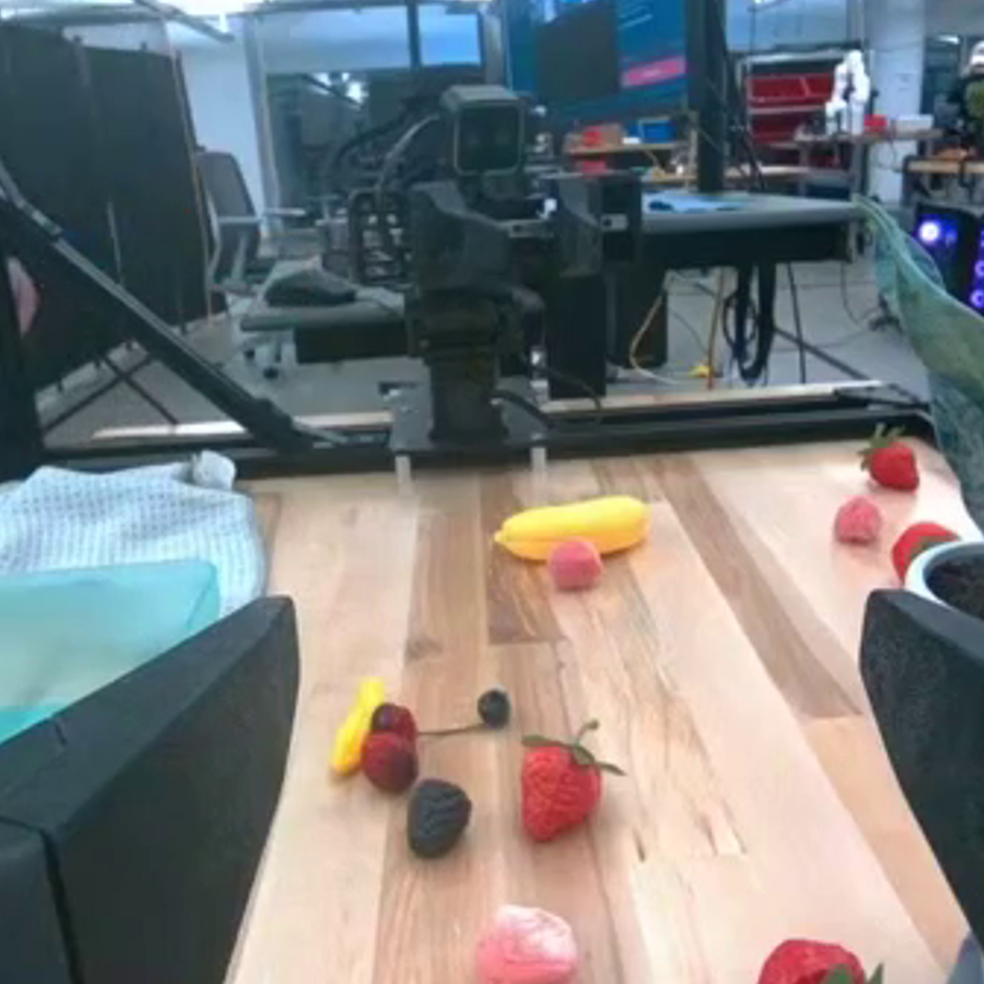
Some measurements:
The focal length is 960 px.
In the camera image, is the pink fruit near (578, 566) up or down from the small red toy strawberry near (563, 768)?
up
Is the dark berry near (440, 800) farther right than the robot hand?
No
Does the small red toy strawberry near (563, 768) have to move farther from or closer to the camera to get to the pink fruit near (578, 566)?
farther
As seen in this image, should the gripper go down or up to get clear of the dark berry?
up
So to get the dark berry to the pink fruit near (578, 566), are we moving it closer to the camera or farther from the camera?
farther
